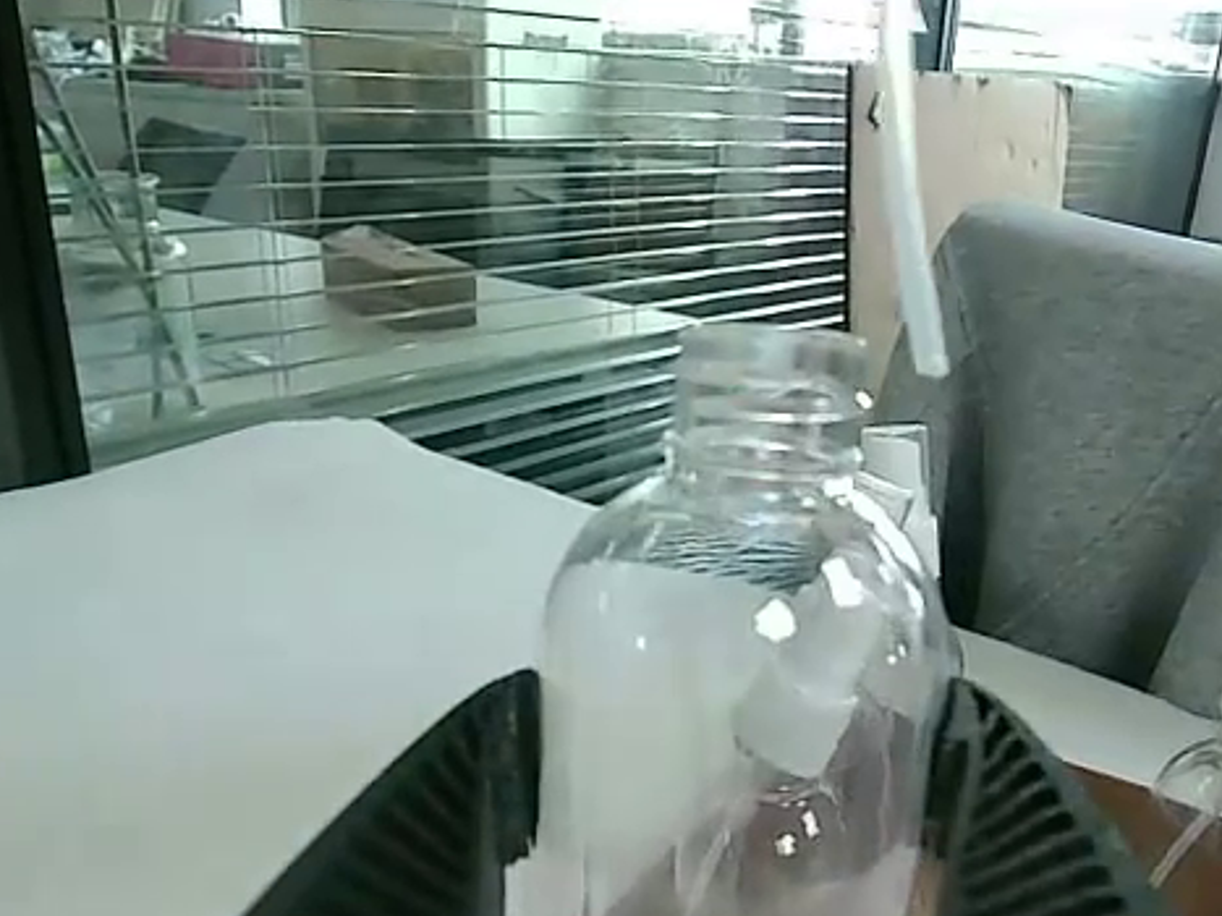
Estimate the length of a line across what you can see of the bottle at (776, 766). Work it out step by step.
Actual span ≈ 4.1 cm
Edge pixels: (542, 760), (924, 770)
Span in pixels = √((924 - 542)² + (770 - 760)²) = 382 px
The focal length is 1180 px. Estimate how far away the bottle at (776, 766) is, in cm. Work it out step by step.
Depth = focal length · actual span / span in pixels = 1180 · 4.1 / 382 = 12.7 cm
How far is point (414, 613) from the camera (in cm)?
56.8
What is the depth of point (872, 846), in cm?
12.4
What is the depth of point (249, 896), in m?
0.37
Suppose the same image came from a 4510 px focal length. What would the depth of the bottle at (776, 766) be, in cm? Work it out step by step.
Depth = focal length · actual span / span in pixels = 4510 · 4.1 / 382 = 48.4 cm
